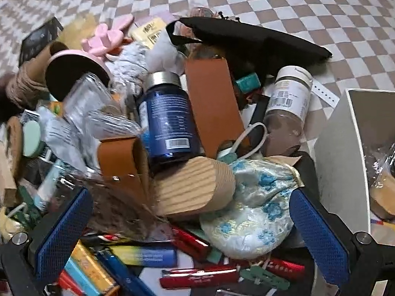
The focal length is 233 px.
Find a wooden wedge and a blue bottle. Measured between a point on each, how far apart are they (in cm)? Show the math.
Wooden wedge: at (198, 186), depth ~ 17.6 cm
Blue bottle: at (168, 119), depth ~ 20.4 cm
Difference across the image ~ 5.9 cm
Depth difference = 20.4 - 17.6 = 2.8 cm
Total distance = sqrt(difference across the image**2 + depth difference**2) = sqrt(5.9**2 + 2.8**2) = 6.5 cm
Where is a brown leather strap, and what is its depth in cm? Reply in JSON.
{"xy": [213, 104], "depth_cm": 22.6}
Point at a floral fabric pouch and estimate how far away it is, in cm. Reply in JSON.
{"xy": [250, 209], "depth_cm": 19.1}
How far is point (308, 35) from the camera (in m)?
0.34
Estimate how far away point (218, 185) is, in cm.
16.7
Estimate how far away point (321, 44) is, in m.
0.33
